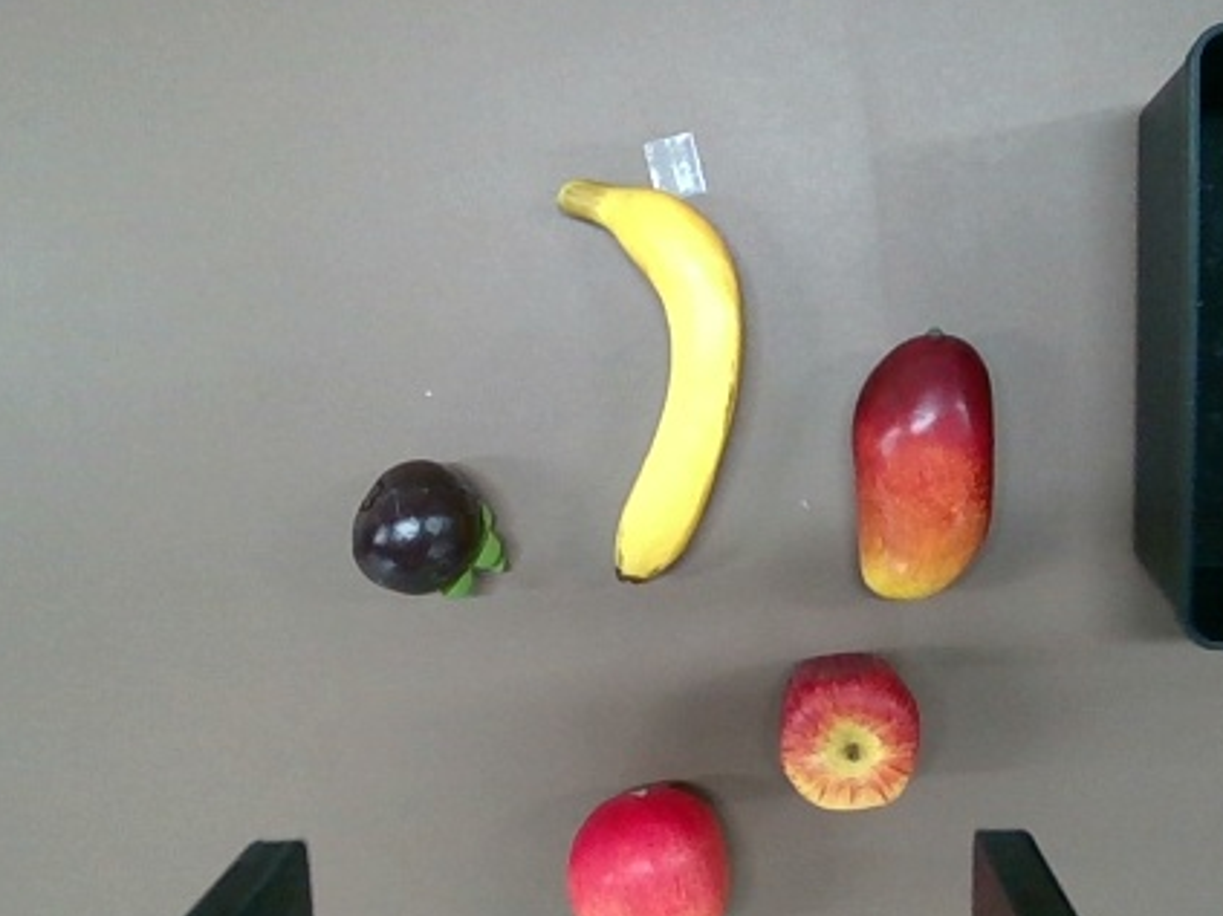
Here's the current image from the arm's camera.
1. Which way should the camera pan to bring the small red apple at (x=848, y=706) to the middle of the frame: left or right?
Right.
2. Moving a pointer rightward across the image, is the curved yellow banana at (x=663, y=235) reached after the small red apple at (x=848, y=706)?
No.
